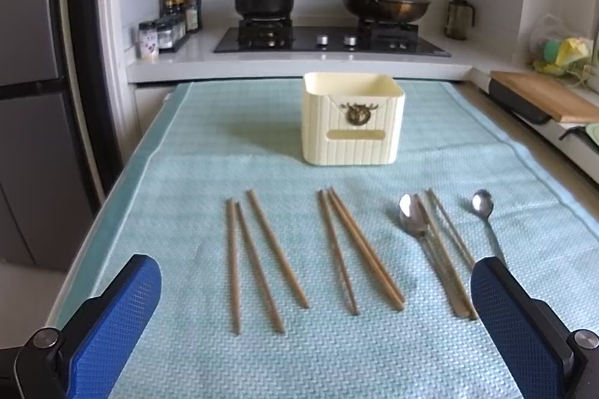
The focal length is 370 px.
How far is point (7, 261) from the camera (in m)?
1.17
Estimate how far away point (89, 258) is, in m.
0.40
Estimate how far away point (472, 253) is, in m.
0.44
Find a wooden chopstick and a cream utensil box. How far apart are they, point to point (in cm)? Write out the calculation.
Wooden chopstick: pixel (255, 201), depth ≈ 52.5 cm
Cream utensil box: pixel (351, 112), depth ≈ 57.5 cm
Difference across the image ≈ 19.6 cm
Depth difference = 57.5 - 52.5 = 5.0 cm
Distance = sqrt(difference across the image^2 + depth difference^2) = sqrt(19.6^2 + 5.0^2) = 20.2 cm
